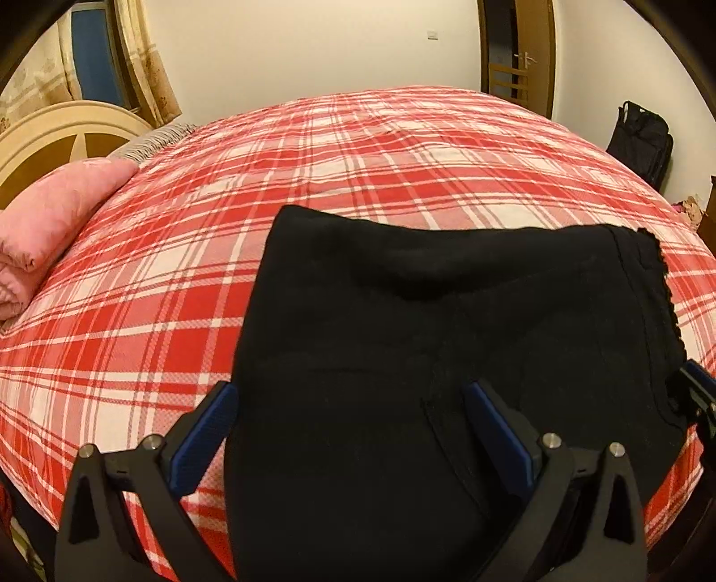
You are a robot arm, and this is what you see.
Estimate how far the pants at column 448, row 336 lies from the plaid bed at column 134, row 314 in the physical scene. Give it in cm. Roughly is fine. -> 24 centimeters
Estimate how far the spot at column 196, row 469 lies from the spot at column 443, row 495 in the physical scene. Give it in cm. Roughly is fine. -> 9 centimeters
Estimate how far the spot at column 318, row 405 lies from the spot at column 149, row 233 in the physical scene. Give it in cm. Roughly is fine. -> 34 centimeters
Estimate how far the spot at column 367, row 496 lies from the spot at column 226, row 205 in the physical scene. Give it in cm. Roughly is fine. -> 32 centimeters
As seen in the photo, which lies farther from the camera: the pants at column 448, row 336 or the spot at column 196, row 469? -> the pants at column 448, row 336
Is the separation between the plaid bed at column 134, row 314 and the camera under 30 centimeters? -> yes
